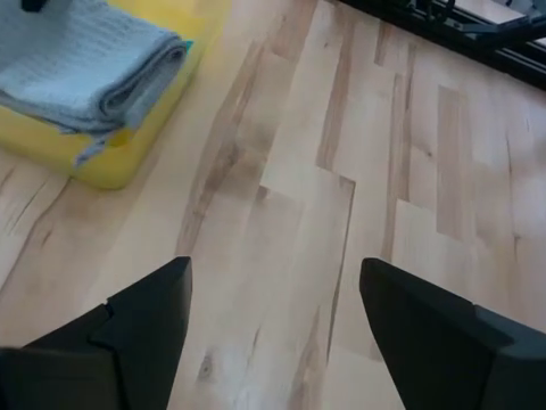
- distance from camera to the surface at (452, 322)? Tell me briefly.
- It's roughly 0.069 m from the lens.
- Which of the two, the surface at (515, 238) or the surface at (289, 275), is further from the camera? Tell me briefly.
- The farther one is the surface at (515, 238).
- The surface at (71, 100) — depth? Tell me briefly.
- Approximately 0.229 m.
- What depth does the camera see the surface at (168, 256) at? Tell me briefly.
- The camera is 0.266 m from the surface at (168, 256).
